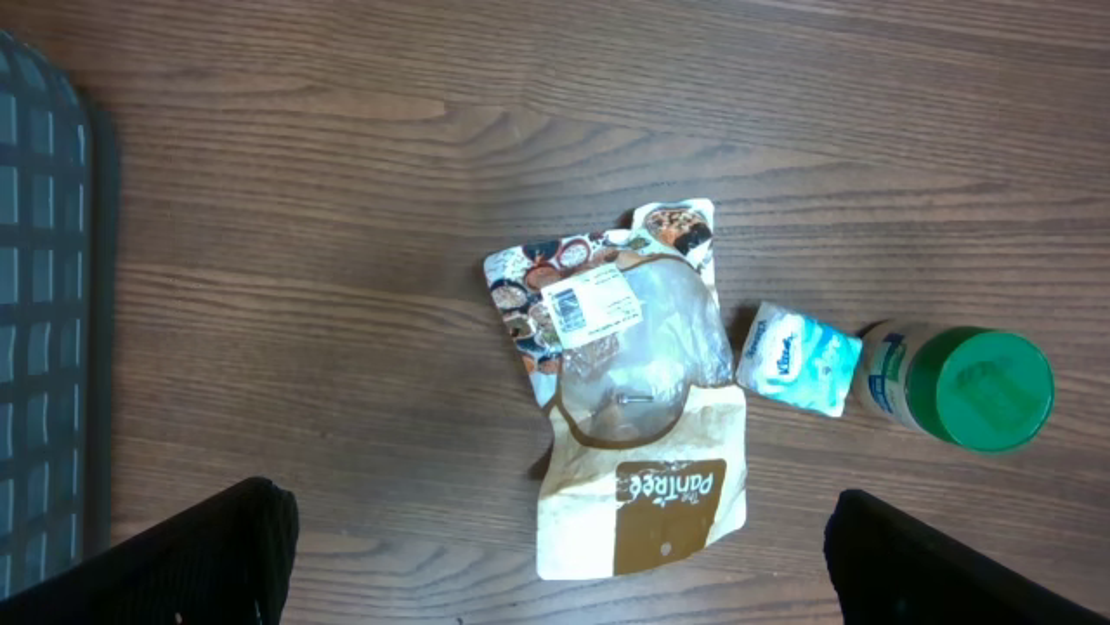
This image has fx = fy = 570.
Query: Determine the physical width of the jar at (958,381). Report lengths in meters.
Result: 0.061
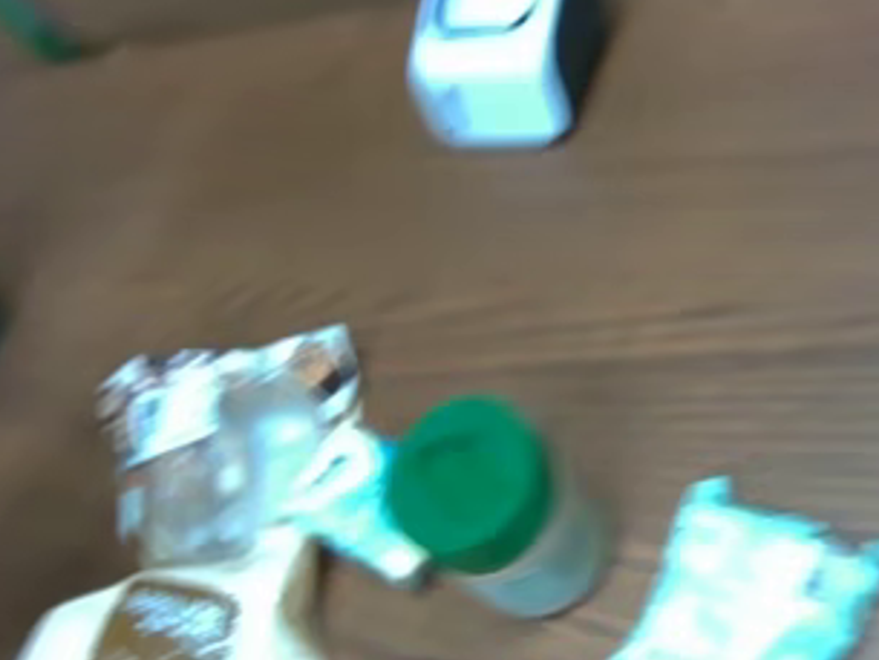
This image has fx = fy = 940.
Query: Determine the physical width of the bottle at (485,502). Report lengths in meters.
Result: 0.056
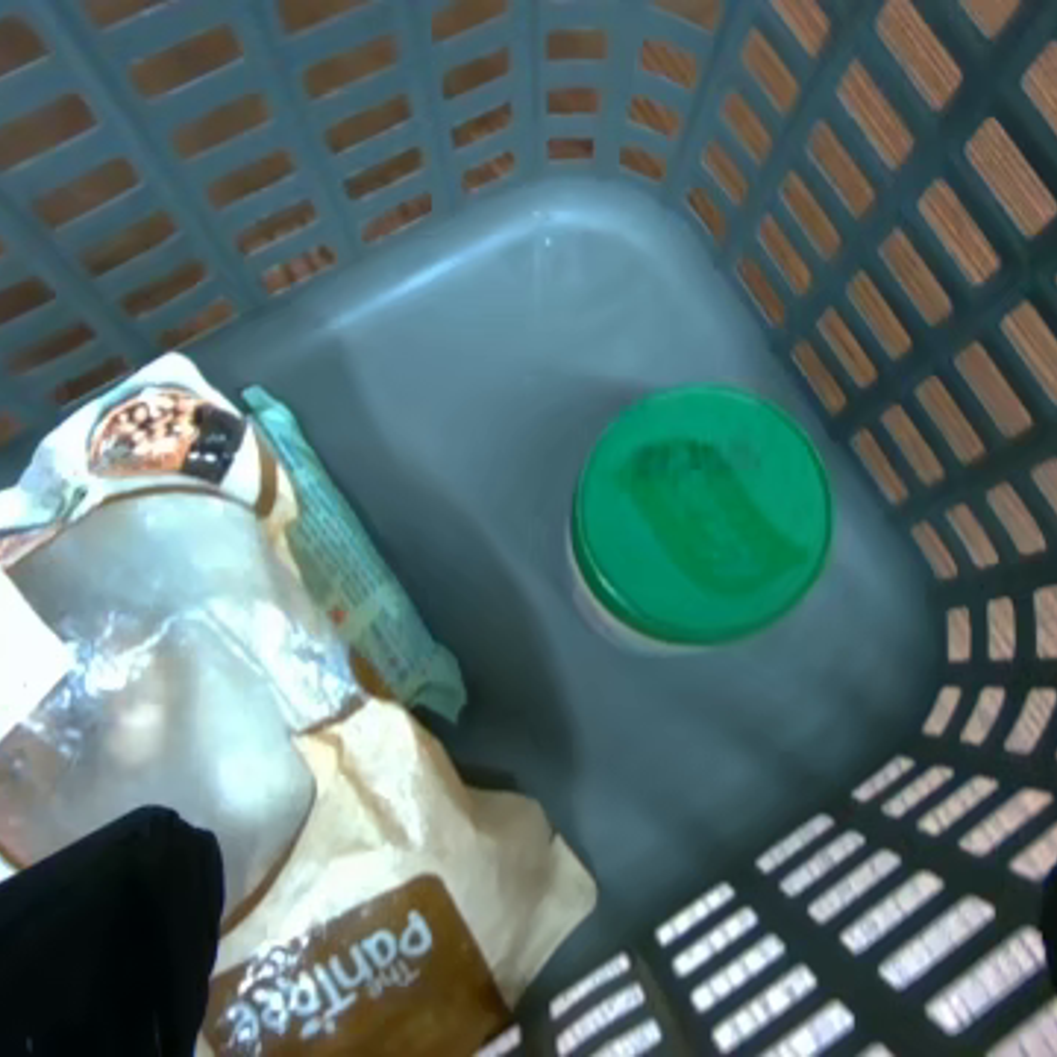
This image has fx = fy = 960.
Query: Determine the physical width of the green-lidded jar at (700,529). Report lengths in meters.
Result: 0.065
